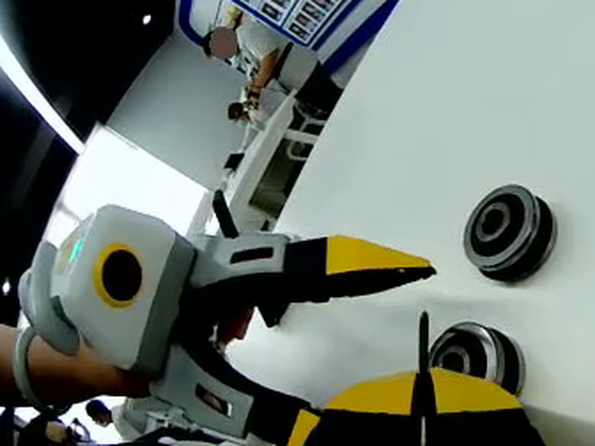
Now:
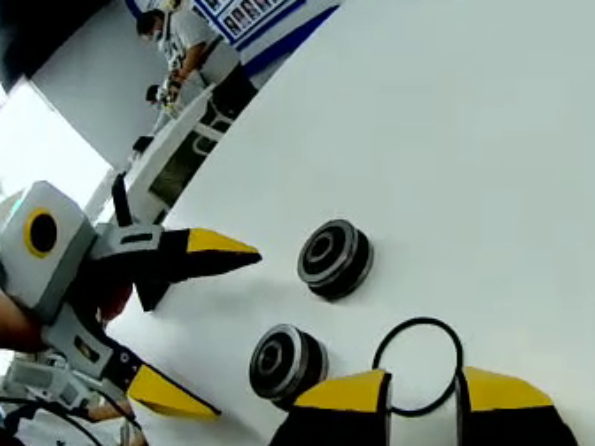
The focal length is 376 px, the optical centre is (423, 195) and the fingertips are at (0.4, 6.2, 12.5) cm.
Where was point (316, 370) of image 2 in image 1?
[513, 373]
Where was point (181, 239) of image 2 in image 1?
[315, 255]
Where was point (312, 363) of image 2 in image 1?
[509, 366]
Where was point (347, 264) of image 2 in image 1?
[533, 238]
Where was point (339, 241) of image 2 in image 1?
[517, 212]
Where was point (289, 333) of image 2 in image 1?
[475, 333]
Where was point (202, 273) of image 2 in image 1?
[353, 292]
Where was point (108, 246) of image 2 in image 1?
[215, 267]
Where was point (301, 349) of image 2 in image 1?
[496, 351]
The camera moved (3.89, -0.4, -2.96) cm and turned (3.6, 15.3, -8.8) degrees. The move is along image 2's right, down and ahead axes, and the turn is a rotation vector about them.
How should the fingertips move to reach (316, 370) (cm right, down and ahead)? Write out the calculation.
Match in image 1: (513, 373)
Lens distortion: too large to triangulate
Depth ≈ 16.0 cm
Right of the camera ≈ -5.1 cm
Down from the camera ≈ 8.4 cm
Offset = (right, down, depth) − fingertips = (-5.1, 8.4, 16.0) − (0.4, 6.2, 12.5) = (-5.5, 2.2, 3.5) cm
If I closed now, would that point be between the fingertips? no
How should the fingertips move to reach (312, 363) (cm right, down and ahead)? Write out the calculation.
Match in image 1: (509, 366)
Lens distortion: too large to triangulate
Depth ≈ 15.9 cm
Right of the camera ≈ -5.2 cm
Down from the camera ≈ 7.9 cm
Offset = (right, down, depth) − fingertips = (-5.2, 7.9, 15.9) − (0.4, 6.2, 12.5) = (-5.6, 1.7, 3.4) cm
If I closed now, would that point be between the fingertips? no
